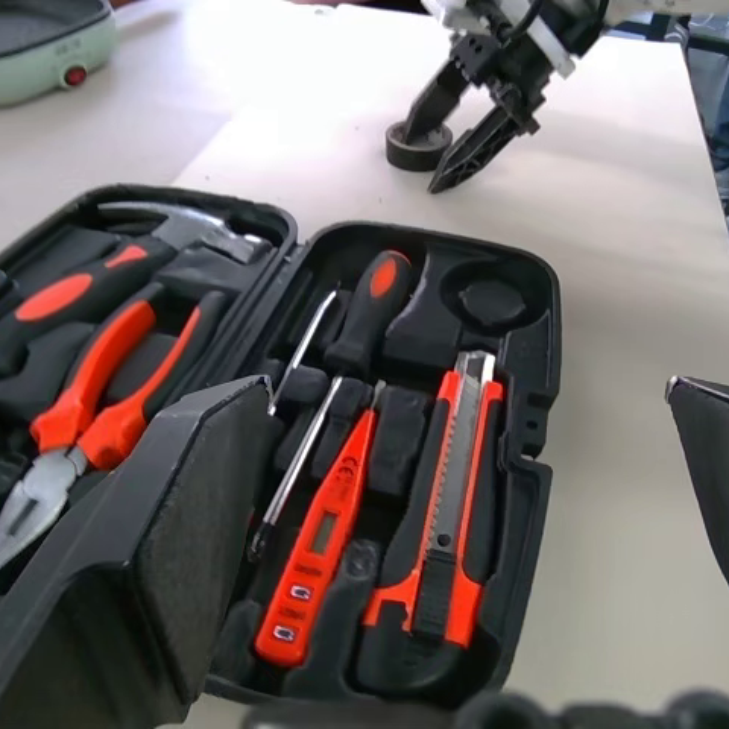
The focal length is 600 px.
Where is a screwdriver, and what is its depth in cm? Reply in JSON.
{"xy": [366, 310], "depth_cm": 29.7}
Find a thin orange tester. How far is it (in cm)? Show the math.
Position in the image: (318, 533)
Endpoints: (276, 662), (373, 410)
Size in pixels = √((373 − 276)² + (662 − 410)²) = 270 px
Actual size ≈ 10.5 cm
Distance from the camera = focal length × actual size / size in pixels = 600 × 10.5 / 270 = 23.3 cm
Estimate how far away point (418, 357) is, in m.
0.29
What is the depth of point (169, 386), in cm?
25.6
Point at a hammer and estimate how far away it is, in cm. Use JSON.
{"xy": [166, 230], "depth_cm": 33.8}
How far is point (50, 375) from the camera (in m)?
0.26
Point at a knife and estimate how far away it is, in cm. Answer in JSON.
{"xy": [445, 517], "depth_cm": 22.6}
